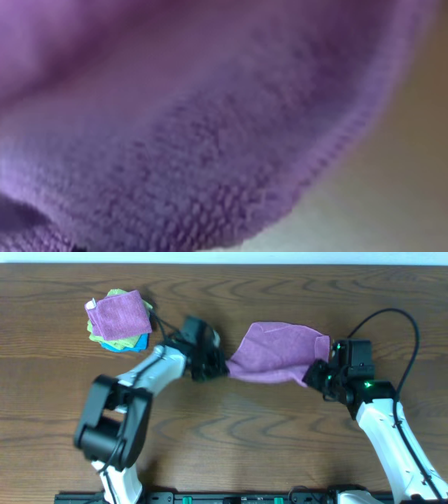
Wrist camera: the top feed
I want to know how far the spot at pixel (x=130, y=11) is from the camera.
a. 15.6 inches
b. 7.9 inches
b

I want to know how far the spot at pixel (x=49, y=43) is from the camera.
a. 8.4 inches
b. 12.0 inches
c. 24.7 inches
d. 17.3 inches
a

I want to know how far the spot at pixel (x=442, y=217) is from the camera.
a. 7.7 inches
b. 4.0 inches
a

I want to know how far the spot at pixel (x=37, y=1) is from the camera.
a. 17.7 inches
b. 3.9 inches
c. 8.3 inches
c

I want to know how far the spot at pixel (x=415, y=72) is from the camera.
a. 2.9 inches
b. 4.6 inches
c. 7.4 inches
c

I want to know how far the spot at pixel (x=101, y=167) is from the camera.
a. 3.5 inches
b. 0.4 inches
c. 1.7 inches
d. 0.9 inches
a

